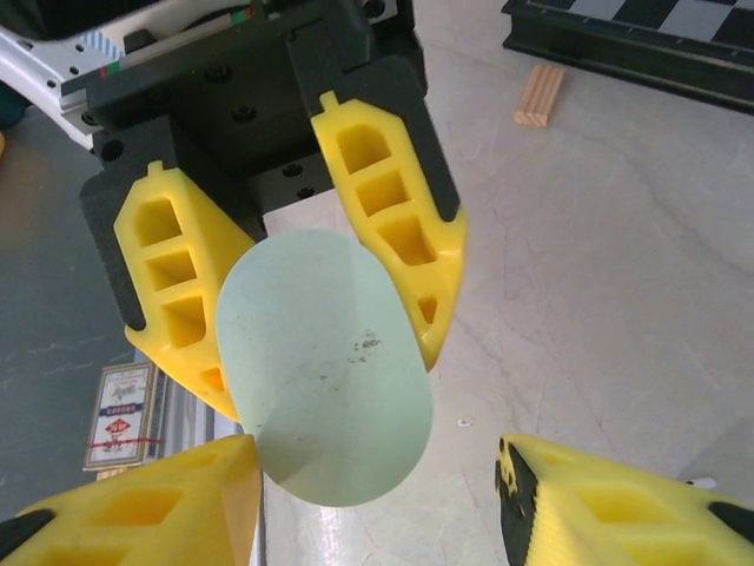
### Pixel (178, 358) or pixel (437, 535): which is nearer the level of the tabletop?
Pixel (437, 535)

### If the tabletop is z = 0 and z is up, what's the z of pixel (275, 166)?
25.2 cm

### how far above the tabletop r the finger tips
26.1 cm

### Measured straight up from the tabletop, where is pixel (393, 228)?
27.0 cm

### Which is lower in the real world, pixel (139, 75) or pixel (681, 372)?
Pixel (681, 372)

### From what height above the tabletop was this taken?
35.6 cm

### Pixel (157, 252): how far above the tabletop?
28.1 cm

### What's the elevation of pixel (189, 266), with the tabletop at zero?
27.5 cm

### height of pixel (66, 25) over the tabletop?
30.6 cm

